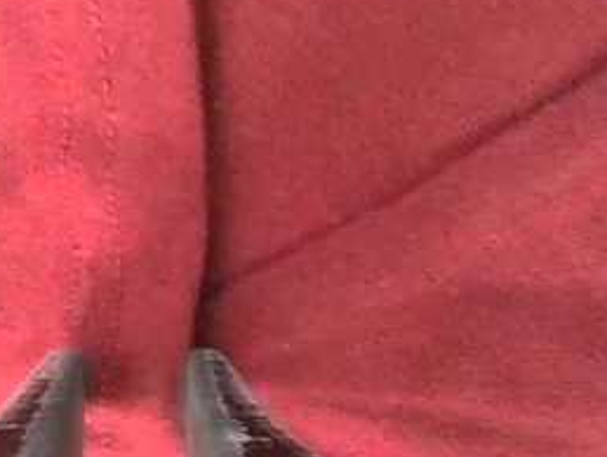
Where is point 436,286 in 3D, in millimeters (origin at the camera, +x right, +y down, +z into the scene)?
(18, 8, 131)

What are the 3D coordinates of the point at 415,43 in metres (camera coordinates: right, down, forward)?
(0.013, -0.023, 0.118)

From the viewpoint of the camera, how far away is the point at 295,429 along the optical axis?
0.153 m

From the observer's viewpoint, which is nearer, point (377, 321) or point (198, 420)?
point (198, 420)

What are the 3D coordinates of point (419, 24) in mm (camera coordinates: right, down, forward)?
(14, -25, 116)

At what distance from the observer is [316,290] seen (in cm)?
13.9

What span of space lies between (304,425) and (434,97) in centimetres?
6.0

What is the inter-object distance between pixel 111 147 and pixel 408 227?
1.80 inches

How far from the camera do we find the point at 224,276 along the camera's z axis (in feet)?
0.479

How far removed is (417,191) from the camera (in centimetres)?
12.6

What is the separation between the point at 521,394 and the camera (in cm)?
13.6

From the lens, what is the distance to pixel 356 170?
0.424 feet

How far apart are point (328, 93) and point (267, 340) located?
0.042 metres

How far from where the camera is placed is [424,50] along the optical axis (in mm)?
118

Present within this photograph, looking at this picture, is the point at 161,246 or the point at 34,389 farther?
the point at 161,246

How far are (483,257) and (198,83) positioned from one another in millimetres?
46

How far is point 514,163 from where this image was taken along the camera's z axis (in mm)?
119

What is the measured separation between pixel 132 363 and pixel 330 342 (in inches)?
1.35

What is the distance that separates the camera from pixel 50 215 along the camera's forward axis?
0.145m

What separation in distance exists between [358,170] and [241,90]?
0.020 meters
